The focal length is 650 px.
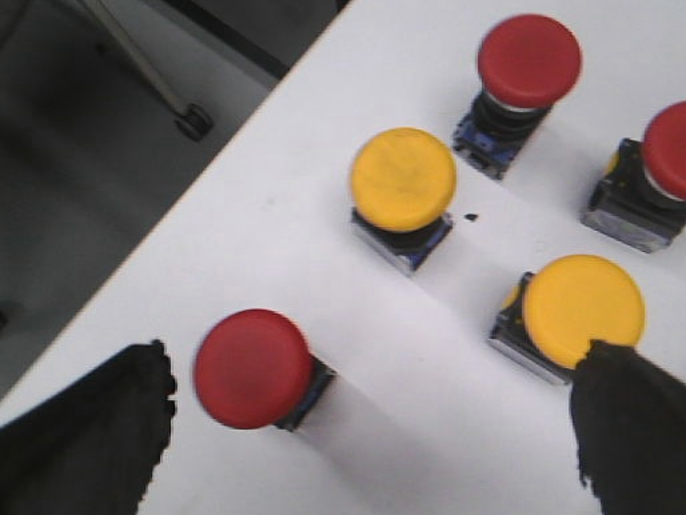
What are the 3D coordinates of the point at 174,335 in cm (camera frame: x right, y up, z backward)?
(-7.8, -3.6, -30.9)

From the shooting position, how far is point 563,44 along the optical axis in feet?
0.84

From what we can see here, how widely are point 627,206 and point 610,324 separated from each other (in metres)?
0.08

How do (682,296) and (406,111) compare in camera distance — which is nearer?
(682,296)

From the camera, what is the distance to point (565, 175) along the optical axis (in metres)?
0.31

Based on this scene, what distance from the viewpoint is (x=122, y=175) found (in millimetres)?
1047

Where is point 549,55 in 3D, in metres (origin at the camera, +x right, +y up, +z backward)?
(0.082, 0.080, -0.255)

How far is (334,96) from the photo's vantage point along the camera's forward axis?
1.099 feet

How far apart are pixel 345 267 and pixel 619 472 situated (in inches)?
8.68

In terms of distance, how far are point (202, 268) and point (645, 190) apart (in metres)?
0.20

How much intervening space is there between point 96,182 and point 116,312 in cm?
79.5

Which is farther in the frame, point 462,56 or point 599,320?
point 462,56

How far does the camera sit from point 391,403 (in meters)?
0.29

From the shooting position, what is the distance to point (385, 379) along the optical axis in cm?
29.5

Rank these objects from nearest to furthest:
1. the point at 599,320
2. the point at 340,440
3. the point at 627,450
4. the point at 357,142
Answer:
the point at 627,450
the point at 599,320
the point at 340,440
the point at 357,142

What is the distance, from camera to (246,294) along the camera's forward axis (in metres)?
0.31

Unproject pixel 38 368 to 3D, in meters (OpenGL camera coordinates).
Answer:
(-0.139, -0.051, -0.310)

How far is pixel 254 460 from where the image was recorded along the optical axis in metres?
0.29

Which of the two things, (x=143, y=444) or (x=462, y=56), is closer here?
(x=143, y=444)

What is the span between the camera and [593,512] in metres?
0.28

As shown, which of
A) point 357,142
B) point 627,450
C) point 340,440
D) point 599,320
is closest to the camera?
point 627,450

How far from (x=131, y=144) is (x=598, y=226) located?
901 millimetres

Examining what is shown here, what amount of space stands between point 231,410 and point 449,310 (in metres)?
0.12
